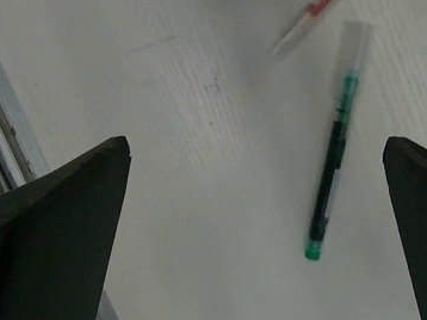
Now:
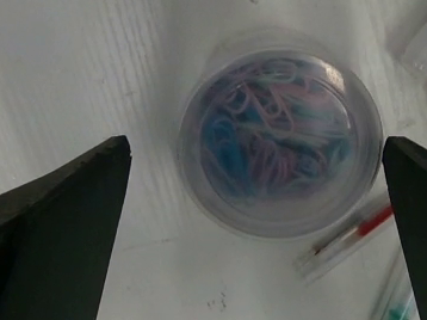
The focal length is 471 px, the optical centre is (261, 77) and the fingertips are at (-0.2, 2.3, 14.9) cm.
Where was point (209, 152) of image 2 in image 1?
out of view
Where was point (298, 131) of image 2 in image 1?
out of view
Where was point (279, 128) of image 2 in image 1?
out of view
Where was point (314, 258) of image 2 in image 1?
[280, 42]
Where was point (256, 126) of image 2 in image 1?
out of view
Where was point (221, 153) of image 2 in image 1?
out of view
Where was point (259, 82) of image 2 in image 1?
out of view
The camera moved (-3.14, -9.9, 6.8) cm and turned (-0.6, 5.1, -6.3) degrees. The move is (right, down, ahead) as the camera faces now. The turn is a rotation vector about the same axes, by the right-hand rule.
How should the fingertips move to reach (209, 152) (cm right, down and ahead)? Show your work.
Same point in image 1: out of view, so can't triangulate
Estimated depth ≈ 13.8 cm
Right of the camera = (x - centre x) · depth / focal length = (209 - 261) · 13.8 / 471 = -1.5 cm
Down from the camera = (y - centre y) · depth / focal length = (152 - 77) · 13.8 / 471 = 2.2 cm
From the fingertips = (right, down, depth) - fingertips = (-1.5, 2.2, 13.8) - (-0.2, 2.3, 14.9) = (-1.3, -0.1, -1.1) cm
Would the fingertips close on that exact spot? yes
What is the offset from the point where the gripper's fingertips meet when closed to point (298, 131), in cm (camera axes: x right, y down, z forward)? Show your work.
Same point in image 1: out of view, so can't triangulate
Estimated depth ≈ 13.9 cm
Right of the camera = (x - centre x) · depth / focal length = (298 - 261) · 13.9 / 471 = 1.1 cm
Down from the camera = (y - centre y) · depth / focal length = (131 - 77) · 13.9 / 471 = 1.6 cm
From the fingertips = (right, down, depth) - fingertips = (1.1, 1.6, 13.9) - (-0.2, 2.3, 14.9) = (1.3, -0.7, -1.0) cm
Would the fingertips close on that exact spot? maybe
